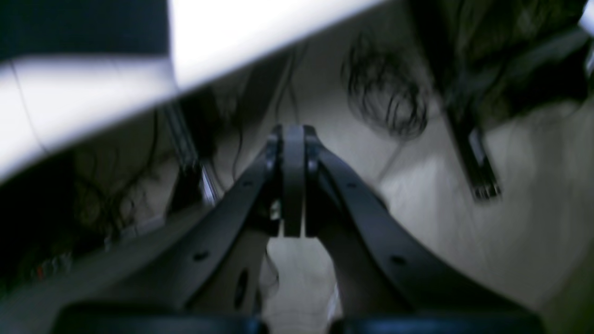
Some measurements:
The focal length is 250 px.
How far is the spot at (284, 280) from me, looking through this camera (inches)?
=> 32.5 inches
From where this photo was taken, how far away is the spot at (524, 243) (inches)?
=> 31.0 inches
Give an estimate of the distance between the spot at (437, 148) and the spot at (414, 188). In inches, please.
=> 5.3 inches
the depth at the spot at (426, 159) (inches)?
=> 29.7 inches
i need the depth for the spot at (508, 285)
In inches, please.
=> 31.3 inches
From this vantage point, how far off is the spot at (414, 188) (inches)?
=> 30.0 inches
distance camera the spot at (435, 155)
In inches, please.
=> 29.7 inches
